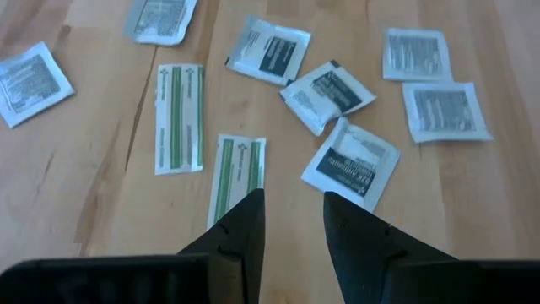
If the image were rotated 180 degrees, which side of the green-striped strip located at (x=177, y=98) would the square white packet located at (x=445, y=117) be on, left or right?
Left
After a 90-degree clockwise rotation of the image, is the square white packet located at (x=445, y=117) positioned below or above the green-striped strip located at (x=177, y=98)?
Below
